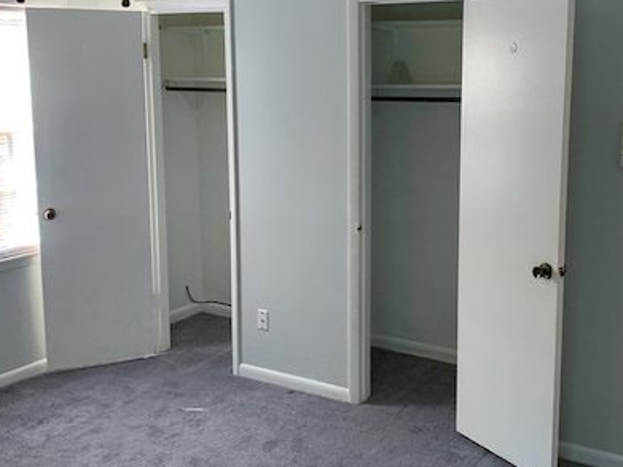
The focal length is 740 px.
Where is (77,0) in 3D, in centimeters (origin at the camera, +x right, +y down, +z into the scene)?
(-136, -136, 442)

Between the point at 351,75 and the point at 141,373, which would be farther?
the point at 141,373

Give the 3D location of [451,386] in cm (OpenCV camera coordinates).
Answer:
(77, 84, 408)

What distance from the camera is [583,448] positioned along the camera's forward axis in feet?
10.6

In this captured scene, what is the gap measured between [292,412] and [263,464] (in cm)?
52

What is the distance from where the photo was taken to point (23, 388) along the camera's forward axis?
168 inches

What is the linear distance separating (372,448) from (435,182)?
163 centimetres

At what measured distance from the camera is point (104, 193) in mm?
4383

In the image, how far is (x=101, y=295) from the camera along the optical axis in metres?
4.48

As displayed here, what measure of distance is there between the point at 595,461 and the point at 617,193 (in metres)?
1.20

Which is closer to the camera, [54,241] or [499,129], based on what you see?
[499,129]

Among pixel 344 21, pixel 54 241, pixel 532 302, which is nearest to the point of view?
pixel 532 302

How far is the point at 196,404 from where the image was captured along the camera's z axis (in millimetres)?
3975

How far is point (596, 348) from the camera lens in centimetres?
314

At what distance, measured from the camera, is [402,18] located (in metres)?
4.44

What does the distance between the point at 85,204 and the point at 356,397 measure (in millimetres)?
1871

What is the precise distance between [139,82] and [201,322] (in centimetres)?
174

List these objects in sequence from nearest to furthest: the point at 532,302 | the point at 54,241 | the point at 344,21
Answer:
1. the point at 532,302
2. the point at 344,21
3. the point at 54,241

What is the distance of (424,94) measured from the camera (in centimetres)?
421

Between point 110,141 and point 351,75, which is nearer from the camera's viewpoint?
point 351,75

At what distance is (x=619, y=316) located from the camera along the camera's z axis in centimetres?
305

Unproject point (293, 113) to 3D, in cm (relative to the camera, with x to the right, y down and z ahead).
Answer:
(-9, -62, 384)

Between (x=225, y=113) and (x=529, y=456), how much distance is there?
2.98 meters
